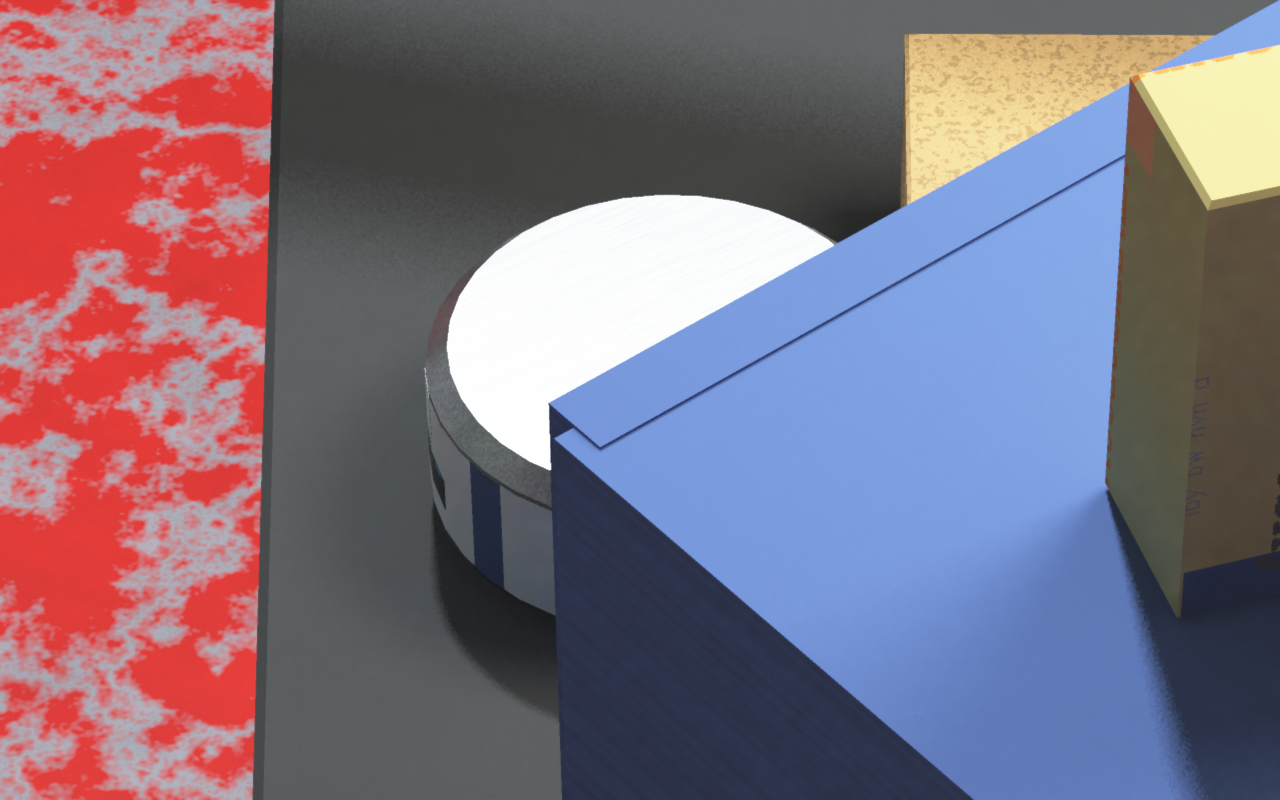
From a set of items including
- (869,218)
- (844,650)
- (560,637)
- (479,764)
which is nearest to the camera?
(844,650)

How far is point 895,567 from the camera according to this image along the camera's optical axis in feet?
2.392

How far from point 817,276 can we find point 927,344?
0.067 ft

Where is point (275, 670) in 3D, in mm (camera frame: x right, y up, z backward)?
(-63, -47, -942)

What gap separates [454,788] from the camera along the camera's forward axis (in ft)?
3.023

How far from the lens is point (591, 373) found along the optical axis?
0.943 metres

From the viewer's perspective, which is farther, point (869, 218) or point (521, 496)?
point (869, 218)

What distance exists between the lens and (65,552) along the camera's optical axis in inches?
88.05

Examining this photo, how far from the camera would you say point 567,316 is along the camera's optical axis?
954 mm

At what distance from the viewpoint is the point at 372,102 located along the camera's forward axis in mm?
1054

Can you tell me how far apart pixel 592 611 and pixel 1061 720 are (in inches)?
3.28

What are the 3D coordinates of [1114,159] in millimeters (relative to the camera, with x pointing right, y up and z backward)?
(69, 35, -789)

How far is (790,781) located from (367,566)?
0.770 ft

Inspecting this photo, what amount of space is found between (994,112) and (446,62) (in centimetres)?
13.0

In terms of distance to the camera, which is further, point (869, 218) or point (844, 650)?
point (869, 218)

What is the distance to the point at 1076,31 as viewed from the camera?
1.067 m

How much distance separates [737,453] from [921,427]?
0.026 meters

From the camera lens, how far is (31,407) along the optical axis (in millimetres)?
2301

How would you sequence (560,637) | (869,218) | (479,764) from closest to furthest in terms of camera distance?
(560,637)
(479,764)
(869,218)

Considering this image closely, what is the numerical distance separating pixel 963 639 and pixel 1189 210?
73 millimetres

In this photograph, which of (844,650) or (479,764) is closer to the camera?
(844,650)

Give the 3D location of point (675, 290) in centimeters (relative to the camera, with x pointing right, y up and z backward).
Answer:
(0.6, 1.9, -95.9)

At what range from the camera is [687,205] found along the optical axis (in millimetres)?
976
